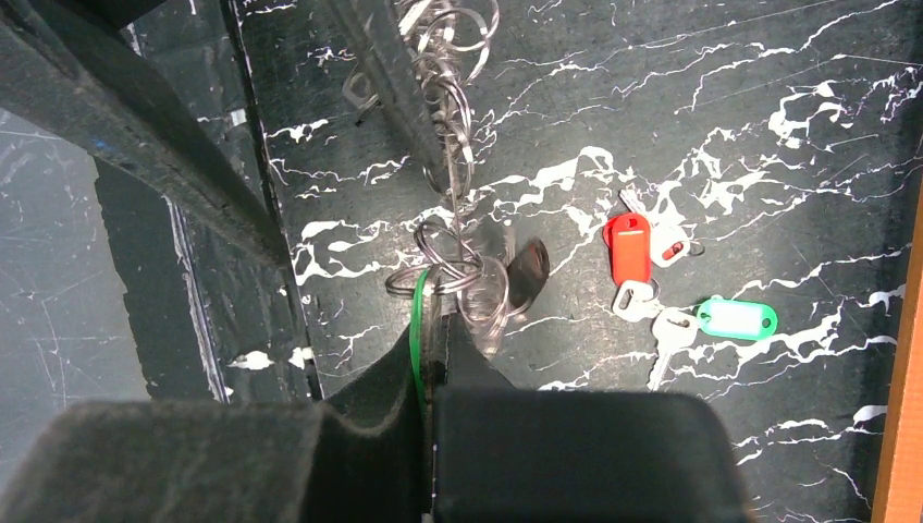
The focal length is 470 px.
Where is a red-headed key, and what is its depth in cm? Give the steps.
Pixel: (626, 231)
Endpoints: (625, 214), (630, 279)
Size in the image = √((630 − 625)² + (279 − 214)²) = 65 px
Actual size ≈ 4.0 cm
Depth = focal length × actual size / size in the image = 470 × 4.0 / 65 = 28.9 cm
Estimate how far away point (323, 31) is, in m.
0.300
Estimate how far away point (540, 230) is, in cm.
29.5
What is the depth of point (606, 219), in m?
0.290
